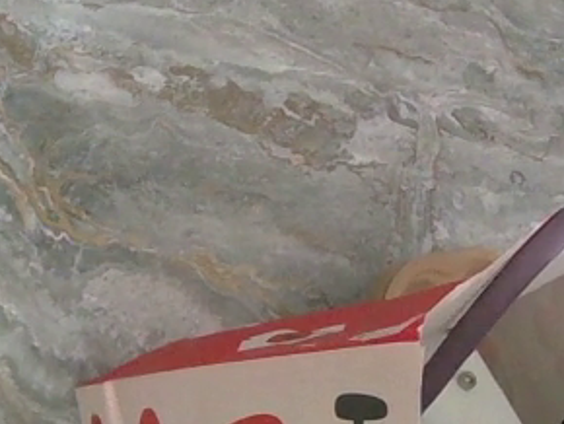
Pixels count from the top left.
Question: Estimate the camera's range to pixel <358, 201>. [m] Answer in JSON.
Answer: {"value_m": 0.46}

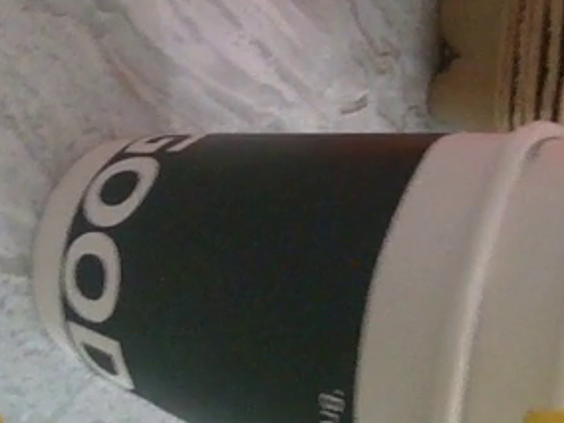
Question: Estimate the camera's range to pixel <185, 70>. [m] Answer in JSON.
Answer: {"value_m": 0.23}

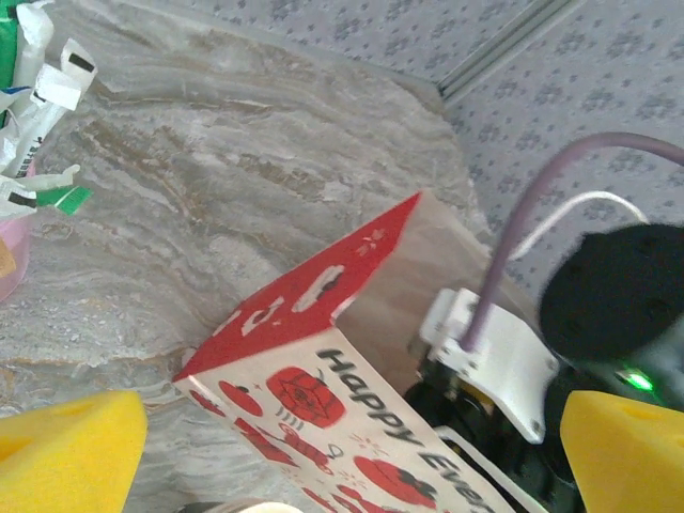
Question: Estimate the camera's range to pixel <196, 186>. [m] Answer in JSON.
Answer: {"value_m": 0.45}

